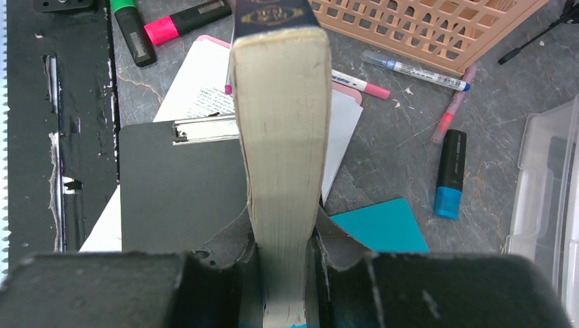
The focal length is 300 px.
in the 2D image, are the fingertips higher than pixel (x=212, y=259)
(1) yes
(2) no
(1)

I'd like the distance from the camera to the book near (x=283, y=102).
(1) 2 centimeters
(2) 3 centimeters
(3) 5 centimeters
(3)

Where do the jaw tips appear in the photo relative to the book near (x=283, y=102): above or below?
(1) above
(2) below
(2)

